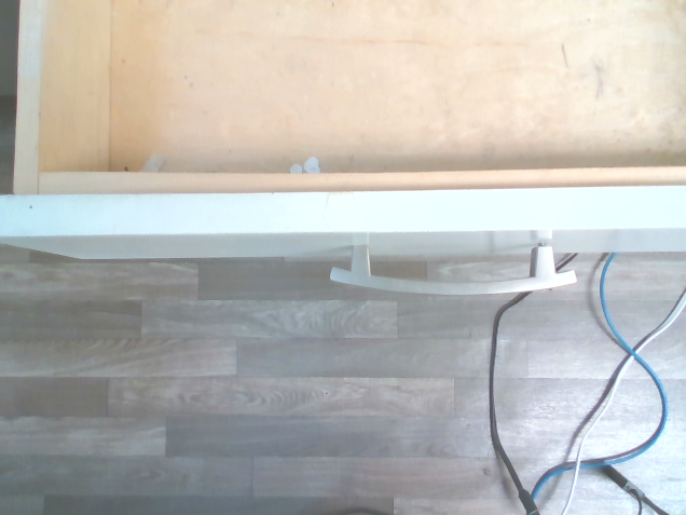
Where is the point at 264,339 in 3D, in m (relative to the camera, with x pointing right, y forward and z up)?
(-0.133, 1.110, -0.139)

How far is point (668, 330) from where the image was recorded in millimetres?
1086

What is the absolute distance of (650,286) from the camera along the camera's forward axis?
1092 millimetres

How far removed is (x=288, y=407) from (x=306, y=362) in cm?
8.1

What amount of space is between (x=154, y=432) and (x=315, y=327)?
32.1 cm

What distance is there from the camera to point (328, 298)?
3.647 ft

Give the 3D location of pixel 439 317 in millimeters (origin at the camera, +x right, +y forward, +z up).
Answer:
(163, 1103, -102)

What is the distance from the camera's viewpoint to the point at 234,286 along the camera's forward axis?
1.12 meters

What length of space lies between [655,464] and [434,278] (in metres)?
0.47

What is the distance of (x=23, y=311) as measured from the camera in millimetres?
1131

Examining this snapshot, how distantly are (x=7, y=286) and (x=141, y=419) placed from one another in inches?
12.86

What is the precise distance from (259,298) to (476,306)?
1.204 feet

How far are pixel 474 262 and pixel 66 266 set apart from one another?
697mm

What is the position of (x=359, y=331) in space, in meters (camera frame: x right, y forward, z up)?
(0.028, 1.105, -0.126)

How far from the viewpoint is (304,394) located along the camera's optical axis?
110.1cm

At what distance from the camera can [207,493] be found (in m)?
1.10

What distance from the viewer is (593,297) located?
1.09 m

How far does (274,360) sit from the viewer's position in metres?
1.11
